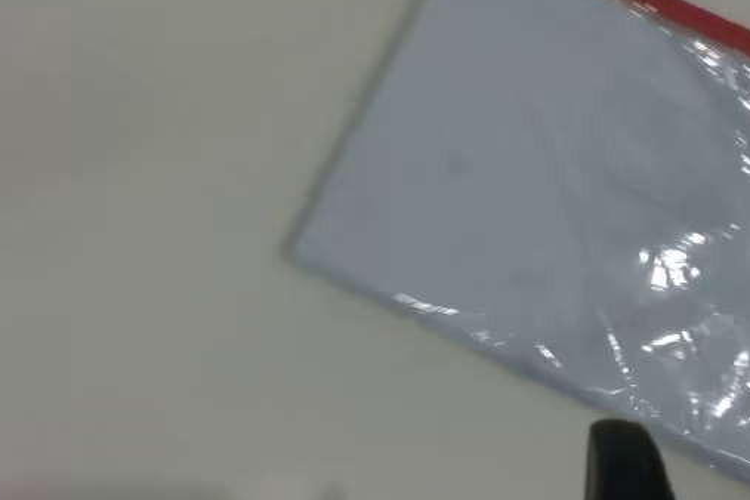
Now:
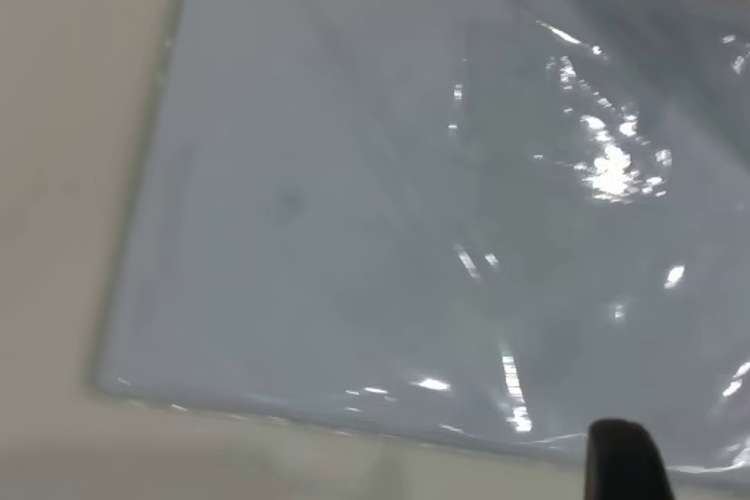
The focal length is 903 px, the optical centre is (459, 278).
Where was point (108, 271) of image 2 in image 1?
[323, 186]
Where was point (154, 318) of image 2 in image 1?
[346, 227]
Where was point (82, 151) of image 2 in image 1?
[324, 100]
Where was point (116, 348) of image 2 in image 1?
[315, 240]
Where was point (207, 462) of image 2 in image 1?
[359, 338]
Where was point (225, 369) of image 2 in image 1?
[386, 276]
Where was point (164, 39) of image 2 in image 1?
[398, 37]
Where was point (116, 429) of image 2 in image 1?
[302, 297]
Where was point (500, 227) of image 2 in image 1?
[610, 227]
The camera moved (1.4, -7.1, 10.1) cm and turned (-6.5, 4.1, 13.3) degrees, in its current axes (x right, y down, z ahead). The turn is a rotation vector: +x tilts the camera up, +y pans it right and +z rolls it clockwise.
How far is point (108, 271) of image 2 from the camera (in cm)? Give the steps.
In image 1: (323, 186)
Lens distortion: small
Without the rotation = (323, 186) rotated by (6.5, -4.1, -13.3) degrees = (224, 122)
Disparity in y = 122 - 271 = -149 px
Pixels from centre = 122 - 278 = -156 px
Depth = (focal length * move down - pixels from centre * move ahead) / disparity = (903 * (-7.1) - (-156) * 10.1) / (-149) = (-6411.3 - (-1575.6)) / (-149) = -4835.7 / (-149) = 32.5 cm
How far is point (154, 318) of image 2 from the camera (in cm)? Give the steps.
In image 1: (346, 227)
Lens distortion: small
Without the rotation = (346, 227) rotated by (6.5, -4.1, -13.3) degrees = (258, 159)
Disparity in y = 159 - 318 = -159 px
Pixels from centre = 159 - 278 = -119 px
Depth = (focal length * move down - pixels from centre * move ahead) / disparity = (903 * (-7.1) - (-119) * 10.1) / (-159) = (-6411.3 - (-1201.9)) / (-159) = -5209.4 / (-159) = 32.8 cm
